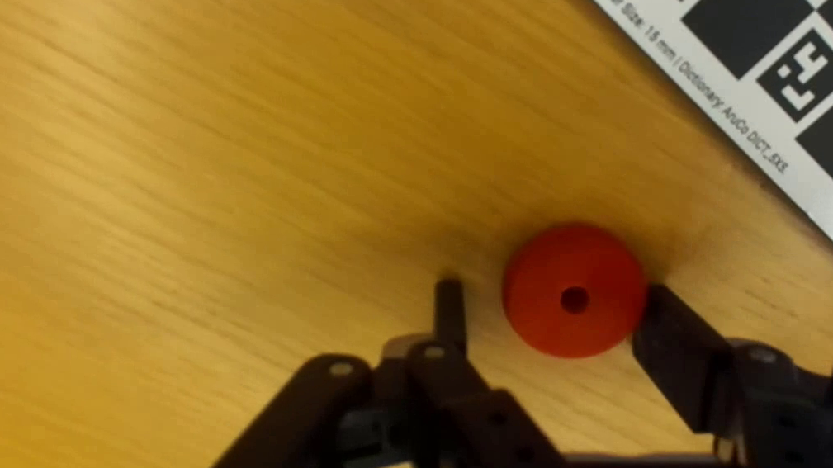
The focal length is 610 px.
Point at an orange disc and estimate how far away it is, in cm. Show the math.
Location: (575, 281)
Edge pixels: (517, 332), (629, 252)
Apparent size = √((629 - 517)² + (332 - 252)²) = 138 px
True size ≈ 3.5 cm
Distance = focal length · true size / apparent size = 610 · 3.5 / 138 = 15.5 cm
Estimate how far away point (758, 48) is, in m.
0.133
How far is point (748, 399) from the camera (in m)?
0.101
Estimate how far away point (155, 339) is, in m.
0.172
